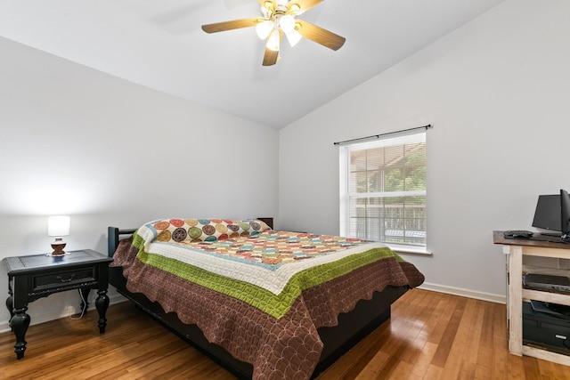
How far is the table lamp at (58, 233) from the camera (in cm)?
230.7
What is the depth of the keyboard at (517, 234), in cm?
215.4
